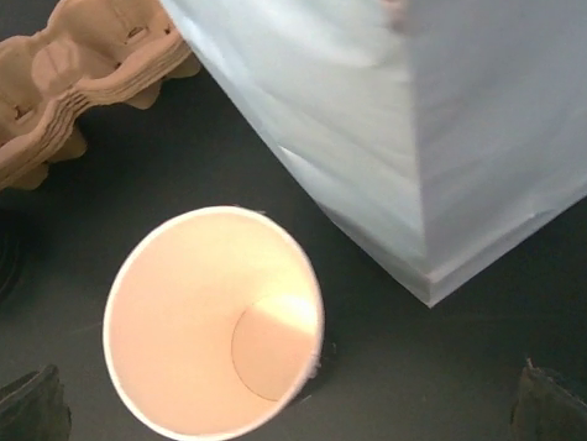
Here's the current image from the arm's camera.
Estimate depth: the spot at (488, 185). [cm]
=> 15.3
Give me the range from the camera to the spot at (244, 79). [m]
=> 0.152
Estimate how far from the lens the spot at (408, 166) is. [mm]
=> 112
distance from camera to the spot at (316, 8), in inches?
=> 3.0
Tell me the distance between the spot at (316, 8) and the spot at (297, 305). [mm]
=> 218
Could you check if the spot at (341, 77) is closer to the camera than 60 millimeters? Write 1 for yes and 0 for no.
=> 0
